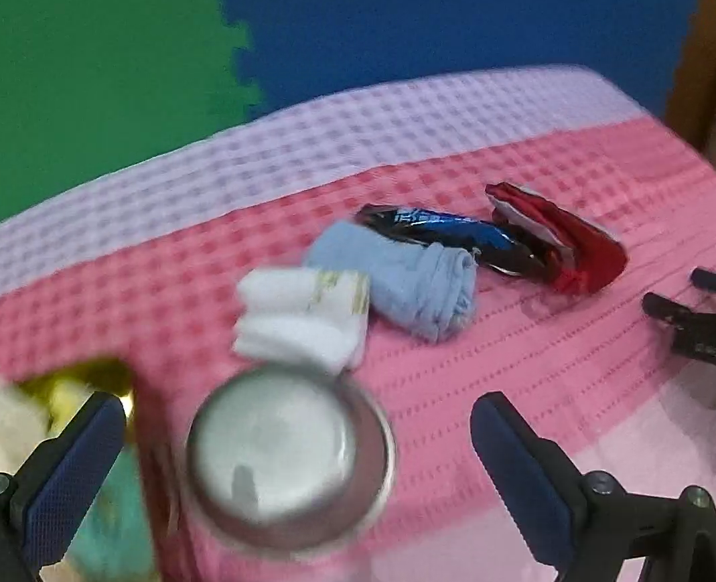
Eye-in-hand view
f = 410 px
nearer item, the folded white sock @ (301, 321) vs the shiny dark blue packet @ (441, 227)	The folded white sock.
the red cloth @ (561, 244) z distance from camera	24.9 cm.
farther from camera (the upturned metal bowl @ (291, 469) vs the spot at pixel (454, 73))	The spot at pixel (454, 73).
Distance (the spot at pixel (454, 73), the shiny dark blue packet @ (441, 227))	32.9 cm.
